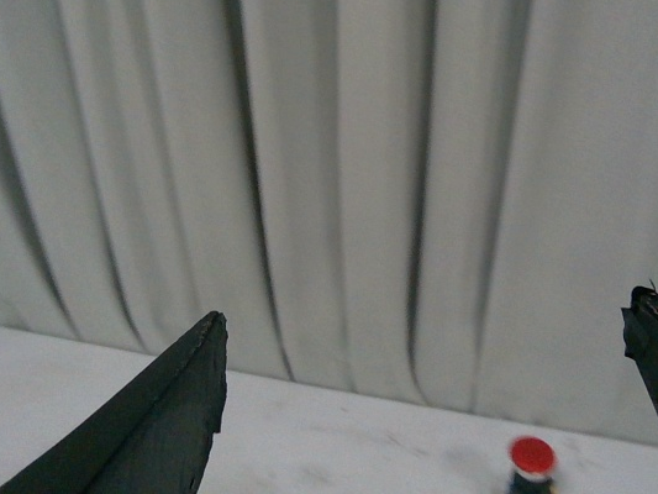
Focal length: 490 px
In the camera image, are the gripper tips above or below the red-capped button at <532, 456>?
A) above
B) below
A
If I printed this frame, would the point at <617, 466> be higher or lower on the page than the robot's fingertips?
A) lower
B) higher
A
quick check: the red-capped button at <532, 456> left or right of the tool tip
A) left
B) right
B
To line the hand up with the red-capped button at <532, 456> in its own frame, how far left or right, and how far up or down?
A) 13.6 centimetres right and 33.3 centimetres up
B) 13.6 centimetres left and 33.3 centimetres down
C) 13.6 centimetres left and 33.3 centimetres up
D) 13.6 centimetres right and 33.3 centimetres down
D
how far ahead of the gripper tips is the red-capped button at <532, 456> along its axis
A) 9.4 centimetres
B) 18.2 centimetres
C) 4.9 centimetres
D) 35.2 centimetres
B
